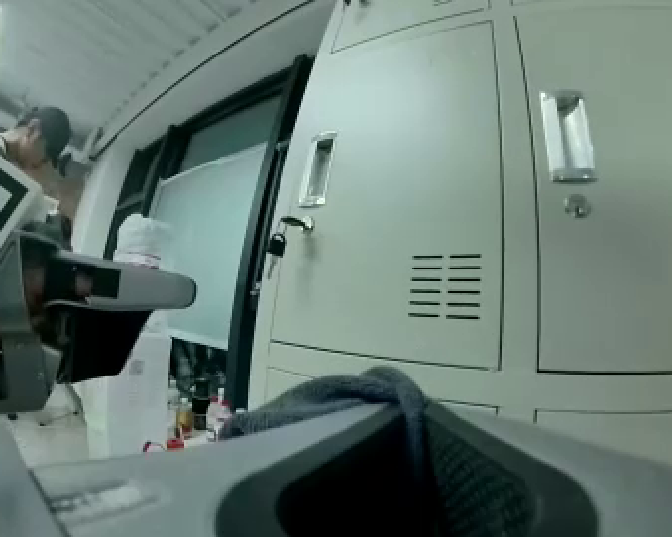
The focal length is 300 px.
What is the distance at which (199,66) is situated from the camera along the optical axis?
2056mm

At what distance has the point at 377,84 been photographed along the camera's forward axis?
1.184 feet

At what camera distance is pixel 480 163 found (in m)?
0.26

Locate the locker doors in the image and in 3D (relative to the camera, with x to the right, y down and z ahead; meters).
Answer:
(653, 205), at (0.261, -0.053, 0.158)

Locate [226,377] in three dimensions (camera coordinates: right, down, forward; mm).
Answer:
(-545, 526, 1456)

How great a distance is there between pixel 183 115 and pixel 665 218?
3.41 m

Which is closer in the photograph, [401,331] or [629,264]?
[629,264]

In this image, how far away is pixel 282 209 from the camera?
40.4 cm

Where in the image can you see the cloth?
[328,395]

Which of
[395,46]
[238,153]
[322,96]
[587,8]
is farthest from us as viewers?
[238,153]

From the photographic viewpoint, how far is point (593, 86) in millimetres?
199

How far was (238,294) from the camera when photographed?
1513 mm

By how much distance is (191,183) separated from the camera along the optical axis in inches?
95.07

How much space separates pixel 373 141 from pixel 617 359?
13.27 inches

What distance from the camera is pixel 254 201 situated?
5.238ft

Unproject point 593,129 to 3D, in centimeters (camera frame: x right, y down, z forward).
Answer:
(23.5, -13.3, 19.6)

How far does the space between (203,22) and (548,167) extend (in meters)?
2.75

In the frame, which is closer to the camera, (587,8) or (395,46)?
(587,8)

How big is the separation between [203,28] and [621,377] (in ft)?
9.68
